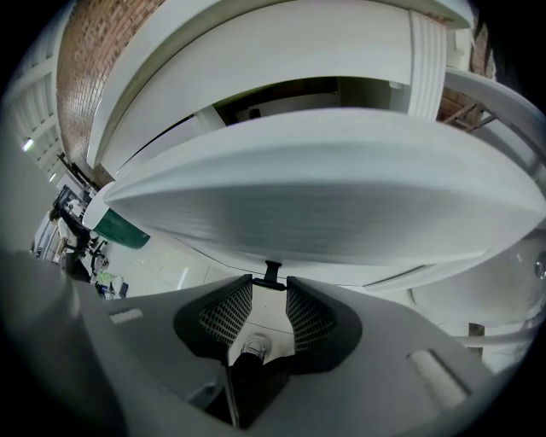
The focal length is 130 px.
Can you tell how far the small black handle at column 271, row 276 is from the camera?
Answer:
10.6 centimetres
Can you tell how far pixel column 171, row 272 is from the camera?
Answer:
68.8 centimetres
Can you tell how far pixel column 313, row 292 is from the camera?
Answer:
7.2 centimetres
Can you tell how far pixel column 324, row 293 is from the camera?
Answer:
6.8 centimetres
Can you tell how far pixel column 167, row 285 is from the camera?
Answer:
64.1 centimetres
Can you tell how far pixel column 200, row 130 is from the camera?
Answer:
17.5 centimetres
